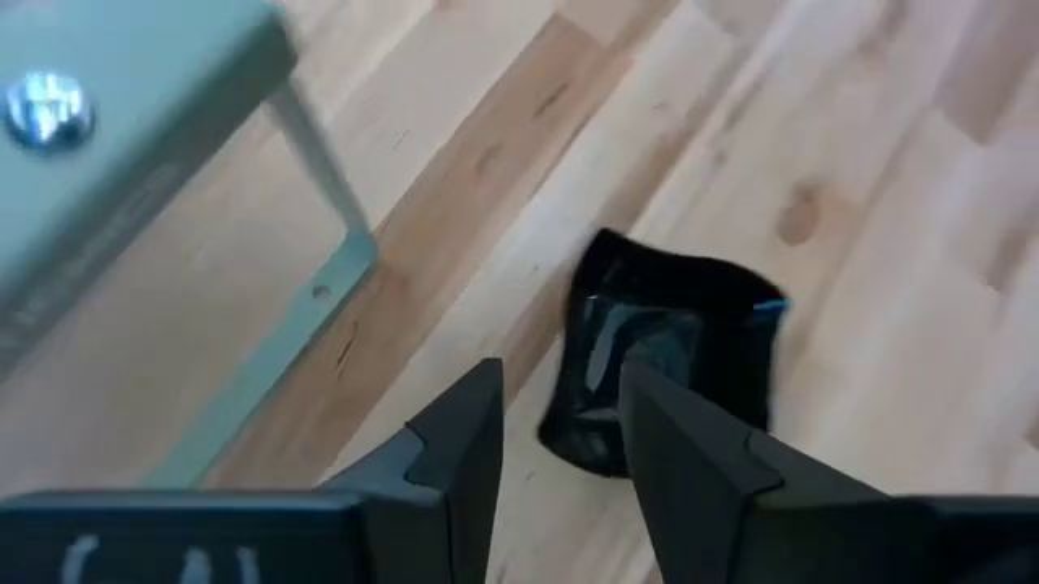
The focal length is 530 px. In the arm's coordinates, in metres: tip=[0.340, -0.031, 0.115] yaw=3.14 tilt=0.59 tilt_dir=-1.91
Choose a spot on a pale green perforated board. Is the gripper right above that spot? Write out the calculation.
Pale green perforated board: pixel (132, 112)
Spot straight below the gripper: (490, 396)
Error right in the picture ≈ -0.067 m
Error up in the picture ≈ 0.031 m
Picture right, in the arm's axes = (cos(yaw), sin(yaw)) = (cos(3.14), sin(3.14)) = (-1.000, 0.002)
Picture up, in the arm's axes = (-sin(yaw), cos(yaw)) = (-0.002, -1.000)
Move = error right × picture right + error up × picture up = -0.067 × (-1.000, 0.002) + 0.031 × (-0.002, -1.000) = (0.067, -0.031) m
Goal = tip + move = (0.340, -0.031) + (0.067, -0.031) = (0.407, -0.062) m
Length of the move = √(0.067² + (-0.031)²) = 0.074 m
Lined up (within 0.02 m)? 0.074 ≥ 0.02, so no
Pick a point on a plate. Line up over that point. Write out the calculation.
Plate: pixel (674, 351)
Spot straight below the gripper: (490, 396)
Error right in the picture ≈ 0.079 m
Error up in the picture ≈ 0.019 m
Picture right, in the arm's axes = (cos(yaw), sin(yaw)) = (cos(3.14), sin(3.14)) = (-1.000, 0.002)
Picture up, in the arm's axes = (-sin(yaw), cos(yaw)) = (-0.002, -1.000)
Move = error right × picture right + error up × picture up = 0.079 × (-1.000, 0.002) + 0.019 × (-0.002, -1.000) = (-0.079, -0.019) m
Goal = tip + move = (0.340, -0.031) + (-0.079, -0.019) = (0.261, -0.050) m
Length of the move = √((-0.079)² + (-0.019)²) = 0.081 m
Lined up before the move (within 0.02 m)? 0.081 ≥ 0.02, so no
